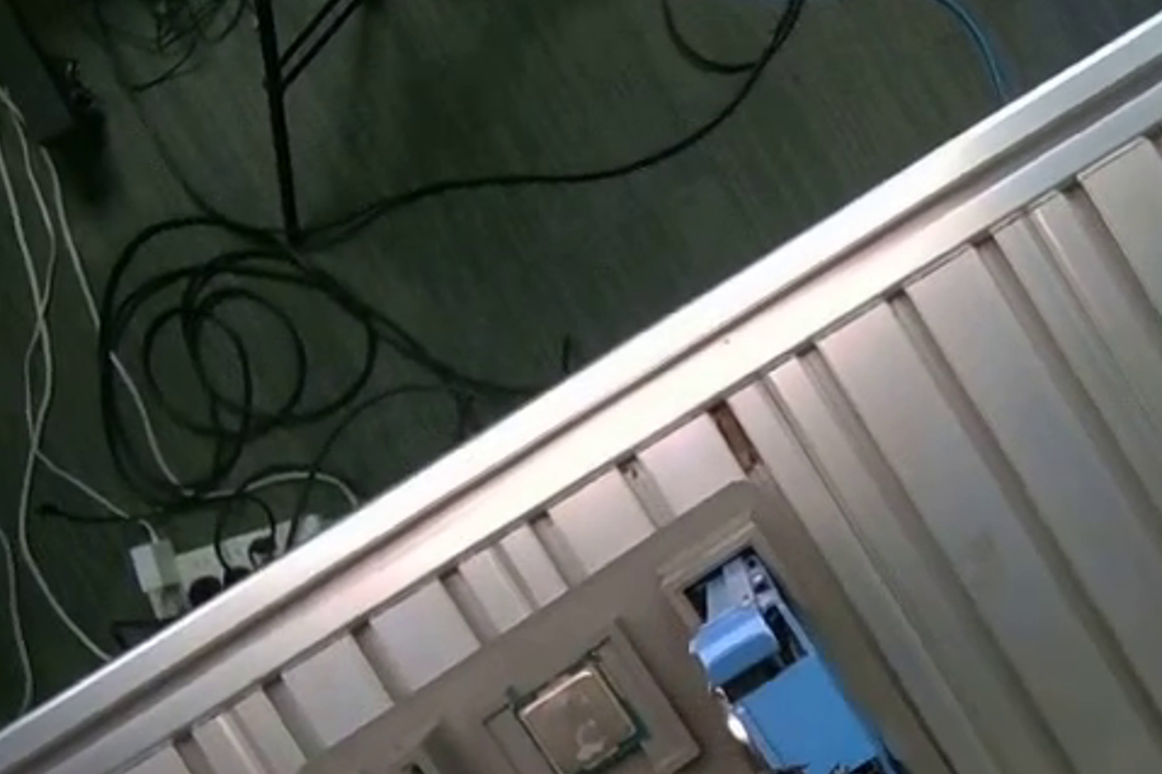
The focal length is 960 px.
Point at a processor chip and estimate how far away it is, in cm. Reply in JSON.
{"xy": [581, 719], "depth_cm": 34.4}
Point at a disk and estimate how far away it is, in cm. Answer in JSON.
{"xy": [806, 729], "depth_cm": 20.6}
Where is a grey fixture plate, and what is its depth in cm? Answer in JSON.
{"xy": [678, 549], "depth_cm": 35.7}
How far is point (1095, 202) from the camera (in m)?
0.37
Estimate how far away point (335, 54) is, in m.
1.19
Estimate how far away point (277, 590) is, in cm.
36.0
